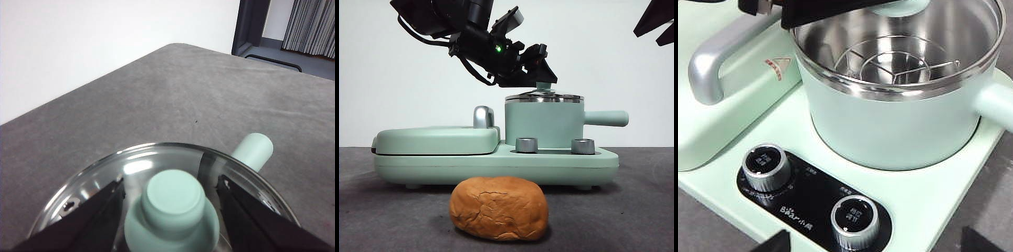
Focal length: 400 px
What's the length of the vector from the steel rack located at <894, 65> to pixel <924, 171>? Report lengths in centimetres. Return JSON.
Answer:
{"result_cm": 10.3}
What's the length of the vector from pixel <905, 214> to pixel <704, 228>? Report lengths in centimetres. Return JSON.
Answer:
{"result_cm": 18.4}
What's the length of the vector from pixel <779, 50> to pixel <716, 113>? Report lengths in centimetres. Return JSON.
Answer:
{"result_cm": 8.4}
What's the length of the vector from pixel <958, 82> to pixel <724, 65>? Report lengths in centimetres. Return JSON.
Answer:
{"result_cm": 19.2}
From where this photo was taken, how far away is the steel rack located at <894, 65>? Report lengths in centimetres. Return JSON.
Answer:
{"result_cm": 36.4}
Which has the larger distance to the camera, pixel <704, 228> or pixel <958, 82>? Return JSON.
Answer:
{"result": "pixel <704, 228>"}
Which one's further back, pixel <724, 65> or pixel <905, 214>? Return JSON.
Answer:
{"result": "pixel <724, 65>"}
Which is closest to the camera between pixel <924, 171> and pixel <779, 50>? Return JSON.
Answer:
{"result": "pixel <924, 171>"}
